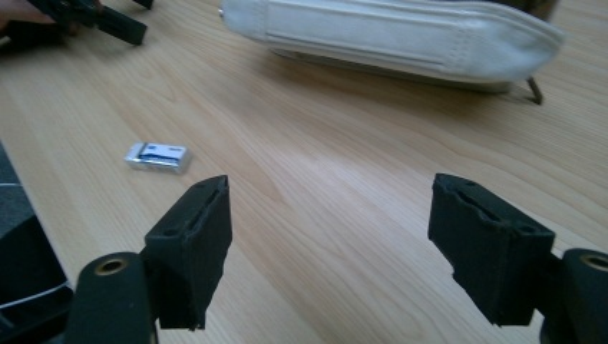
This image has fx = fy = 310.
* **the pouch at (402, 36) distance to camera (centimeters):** 17.4
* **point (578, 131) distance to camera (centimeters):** 21.3
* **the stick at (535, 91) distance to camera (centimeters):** 22.9
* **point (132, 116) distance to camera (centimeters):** 25.9
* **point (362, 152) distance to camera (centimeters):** 21.7
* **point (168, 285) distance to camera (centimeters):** 6.6
